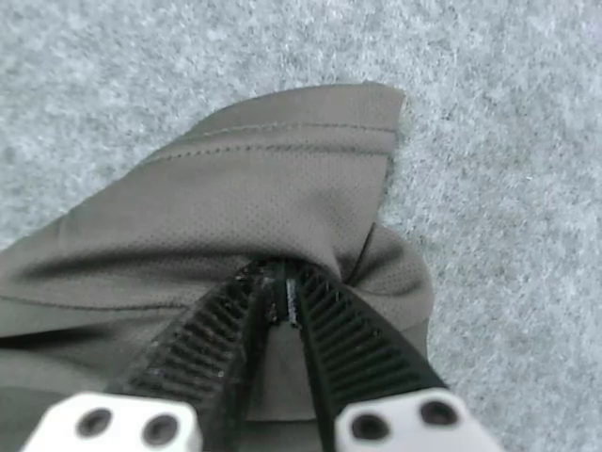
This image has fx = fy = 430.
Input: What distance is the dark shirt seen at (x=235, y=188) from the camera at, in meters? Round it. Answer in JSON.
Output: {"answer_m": 0.12}
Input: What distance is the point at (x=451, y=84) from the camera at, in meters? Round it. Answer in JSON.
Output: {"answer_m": 0.15}
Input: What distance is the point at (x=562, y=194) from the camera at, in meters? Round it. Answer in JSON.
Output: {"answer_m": 0.16}
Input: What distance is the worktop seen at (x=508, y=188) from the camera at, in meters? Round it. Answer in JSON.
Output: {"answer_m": 0.15}
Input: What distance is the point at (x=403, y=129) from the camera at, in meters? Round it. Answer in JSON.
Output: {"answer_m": 0.14}
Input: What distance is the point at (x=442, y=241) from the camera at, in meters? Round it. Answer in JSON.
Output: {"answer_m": 0.15}
